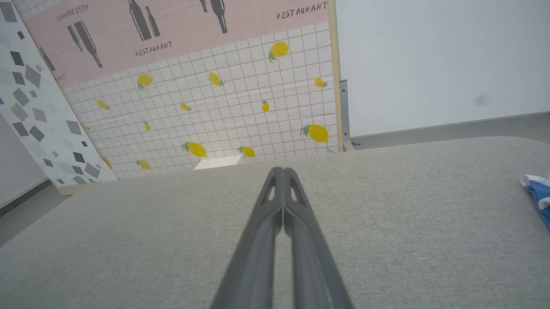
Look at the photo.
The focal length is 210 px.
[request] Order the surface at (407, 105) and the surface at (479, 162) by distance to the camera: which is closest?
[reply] Of the surface at (479, 162) and the surface at (407, 105), the one nearer the lens is the surface at (479, 162).
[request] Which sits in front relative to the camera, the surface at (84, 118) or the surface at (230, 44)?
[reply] In the comparison between the surface at (84, 118) and the surface at (230, 44), the closer to the camera is the surface at (230, 44).
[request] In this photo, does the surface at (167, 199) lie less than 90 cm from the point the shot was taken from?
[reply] yep
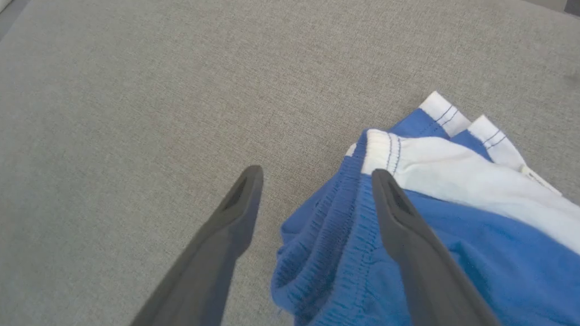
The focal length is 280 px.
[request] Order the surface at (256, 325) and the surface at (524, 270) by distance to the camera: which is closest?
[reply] Of the surface at (524, 270) and the surface at (256, 325), the one nearer the lens is the surface at (524, 270).
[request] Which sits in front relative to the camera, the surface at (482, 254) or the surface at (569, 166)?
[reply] In the comparison between the surface at (482, 254) and the surface at (569, 166), the closer to the camera is the surface at (482, 254).
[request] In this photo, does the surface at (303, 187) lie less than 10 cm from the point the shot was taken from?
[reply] nope
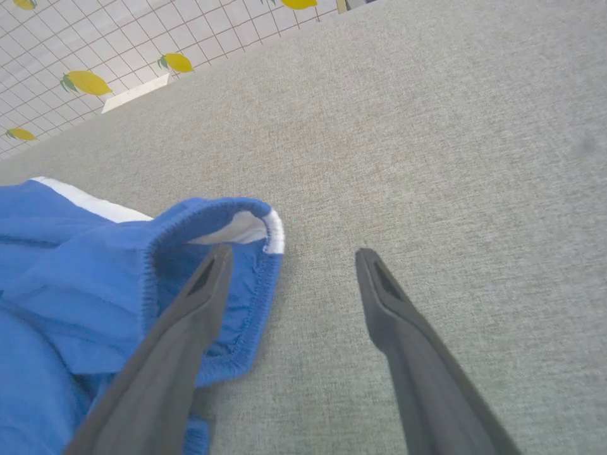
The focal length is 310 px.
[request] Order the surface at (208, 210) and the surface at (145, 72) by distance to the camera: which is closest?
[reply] Of the surface at (145, 72) and the surface at (208, 210), the one nearer the lens is the surface at (208, 210).
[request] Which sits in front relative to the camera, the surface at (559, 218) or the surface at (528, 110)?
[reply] In the comparison between the surface at (559, 218) and the surface at (528, 110), the closer to the camera is the surface at (559, 218).
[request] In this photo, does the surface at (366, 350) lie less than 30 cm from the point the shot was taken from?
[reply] yep
